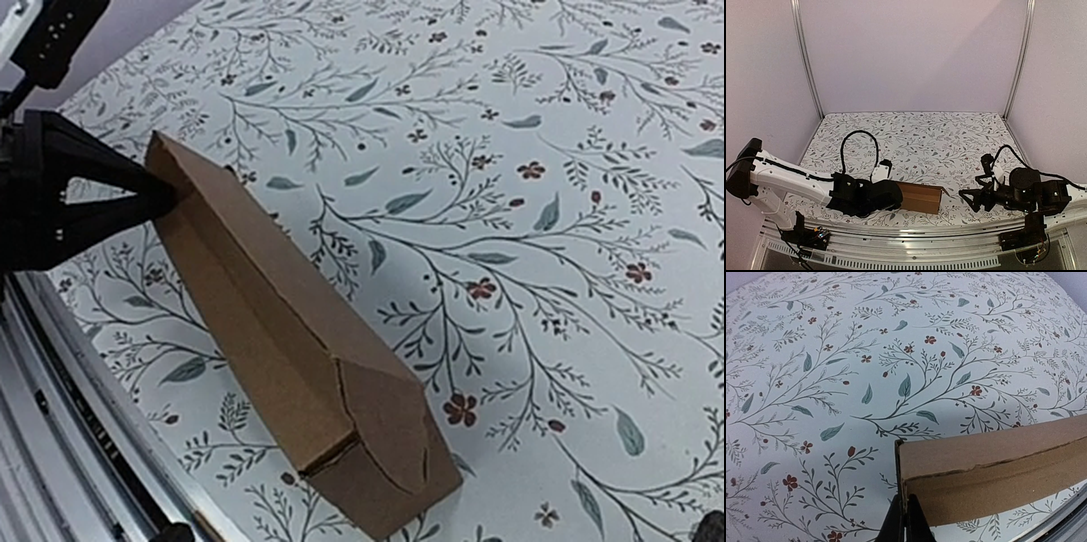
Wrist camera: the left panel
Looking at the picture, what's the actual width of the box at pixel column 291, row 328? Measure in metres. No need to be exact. roughly 0.06 metres
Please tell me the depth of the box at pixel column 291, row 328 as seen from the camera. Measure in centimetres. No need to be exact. roughly 22 centimetres
